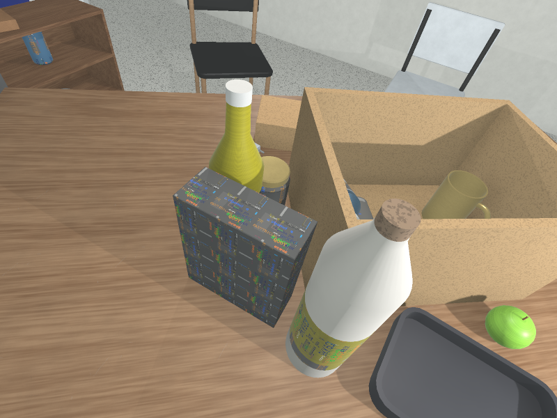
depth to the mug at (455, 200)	584 mm
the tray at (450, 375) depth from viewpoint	461 mm
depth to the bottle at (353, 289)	263 mm
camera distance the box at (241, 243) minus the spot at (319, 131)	-91 mm
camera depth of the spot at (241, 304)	479 mm
